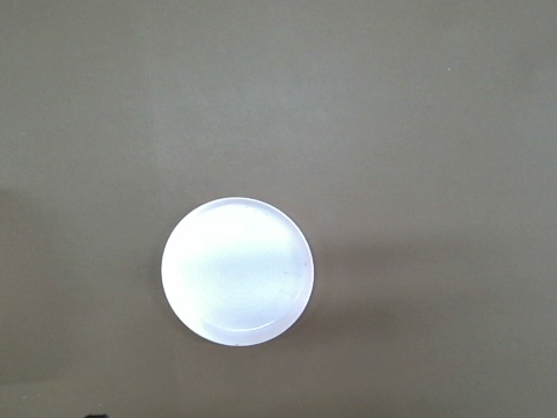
**Question:** How wide is the pink plate, so I know how far to open the claw? A rough figure will do.
**Answer:** 187 mm

